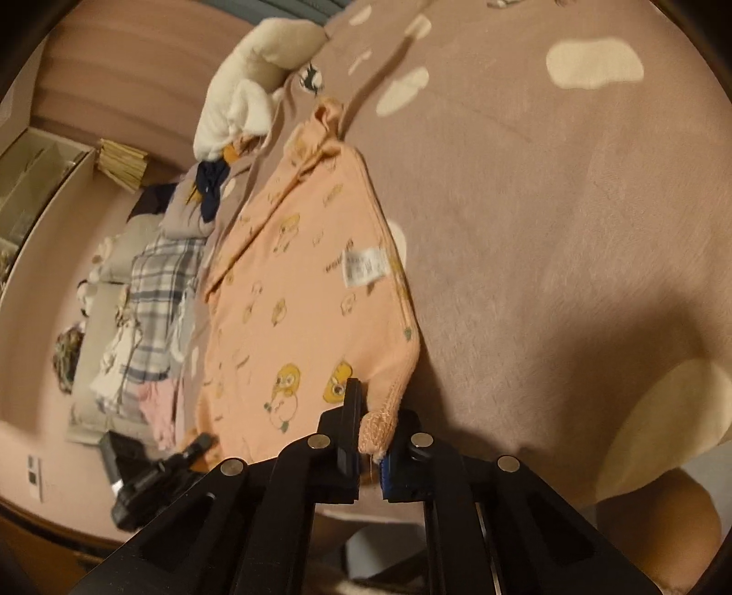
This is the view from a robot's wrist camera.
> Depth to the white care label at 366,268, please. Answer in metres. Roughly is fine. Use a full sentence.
Seen from the camera, the white care label at 366,268 lies at a depth of 0.14 metres.
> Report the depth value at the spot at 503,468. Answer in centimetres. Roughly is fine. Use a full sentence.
The distance between the lens and the spot at 503,468 is 6 centimetres.
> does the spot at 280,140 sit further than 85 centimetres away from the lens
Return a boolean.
false
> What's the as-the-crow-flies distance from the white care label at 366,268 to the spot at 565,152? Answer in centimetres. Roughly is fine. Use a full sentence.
The white care label at 366,268 and the spot at 565,152 sit about 11 centimetres from each other.
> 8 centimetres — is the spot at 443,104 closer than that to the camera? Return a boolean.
false
